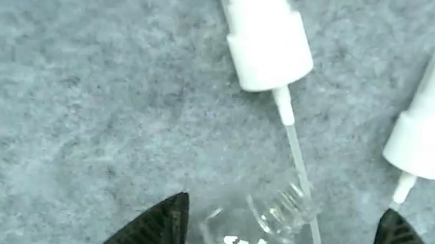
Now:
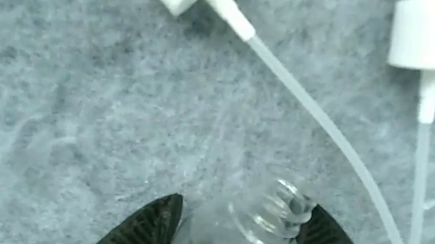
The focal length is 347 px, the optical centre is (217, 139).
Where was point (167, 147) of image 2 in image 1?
[190, 177]
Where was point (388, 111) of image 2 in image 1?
[371, 184]
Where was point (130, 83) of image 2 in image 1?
[174, 124]
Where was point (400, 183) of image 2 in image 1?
[363, 233]
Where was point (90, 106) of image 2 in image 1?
[134, 136]
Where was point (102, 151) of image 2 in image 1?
[133, 171]
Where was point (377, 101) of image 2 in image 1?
[365, 175]
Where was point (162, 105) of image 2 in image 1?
[196, 145]
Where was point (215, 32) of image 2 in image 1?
[257, 101]
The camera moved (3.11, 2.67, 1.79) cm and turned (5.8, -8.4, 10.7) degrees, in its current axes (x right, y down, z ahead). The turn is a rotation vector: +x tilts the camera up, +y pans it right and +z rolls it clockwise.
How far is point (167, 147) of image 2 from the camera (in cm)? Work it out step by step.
Same point in image 1: (190, 177)
Lens distortion: small
With the camera's turn undone = (190, 177) rotated by (-5.8, 8.4, -10.7) degrees = (252, 213)
Shift in x = 252 - 167 = 85 px
Pixels from centre = 252 - 217 = 35 px
Depth = (focal length · move right - pixels from centre · move ahead) / shift = (347 · 3.11 - 35 · 1.79) / 85 = (1079.17 - 62.65) / 85 = 1016.52 / 85 = 12.0 cm
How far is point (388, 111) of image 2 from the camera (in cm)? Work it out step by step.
Same point in image 1: (371, 184)
Lens distortion: small
With the camera's turn undone = (371, 184) rotated by (-5.8, 8.4, -10.7) degrees = (449, 188)
Shift in y = 188 - 111 = 77 px
Pixels from centre = 188 - 139 = 49 px
Depth = (focal length · move down - pixels from centre · move ahead) / shift = (347 · 2.67 - 49 · 1.79) / 77 = (926.49 - 87.71) / 77 = 838.78 / 77 = 10.9 cm
